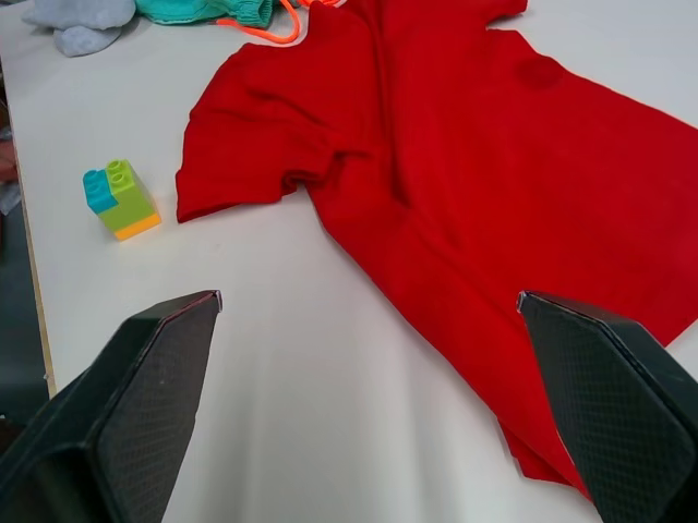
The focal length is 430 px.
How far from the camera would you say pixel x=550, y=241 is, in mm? 226 millimetres
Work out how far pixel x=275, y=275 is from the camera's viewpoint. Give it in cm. 24.0 centimetres
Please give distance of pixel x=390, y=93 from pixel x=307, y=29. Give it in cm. 17.3 centimetres
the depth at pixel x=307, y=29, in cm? 42.8 centimetres
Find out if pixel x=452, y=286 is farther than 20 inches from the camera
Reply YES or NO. NO
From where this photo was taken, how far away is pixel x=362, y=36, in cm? 38.4 centimetres
